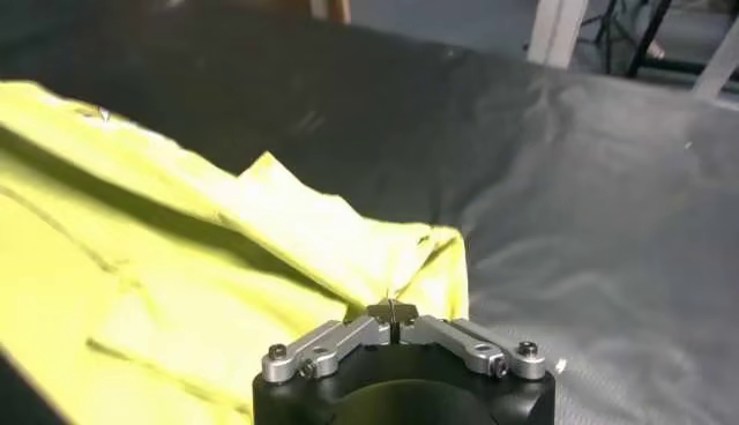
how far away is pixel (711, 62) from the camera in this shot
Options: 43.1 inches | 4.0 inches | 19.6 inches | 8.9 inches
43.1 inches
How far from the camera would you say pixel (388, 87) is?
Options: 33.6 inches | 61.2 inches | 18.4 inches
18.4 inches
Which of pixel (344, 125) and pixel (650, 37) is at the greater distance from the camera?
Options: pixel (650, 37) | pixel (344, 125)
pixel (650, 37)
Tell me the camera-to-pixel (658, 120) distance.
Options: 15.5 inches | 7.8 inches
15.5 inches
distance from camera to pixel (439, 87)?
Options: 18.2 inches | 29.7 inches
18.2 inches
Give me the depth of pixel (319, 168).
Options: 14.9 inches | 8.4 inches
14.9 inches
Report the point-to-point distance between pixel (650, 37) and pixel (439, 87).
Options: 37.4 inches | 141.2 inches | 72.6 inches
72.6 inches
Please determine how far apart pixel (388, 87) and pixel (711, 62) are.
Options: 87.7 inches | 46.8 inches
46.8 inches
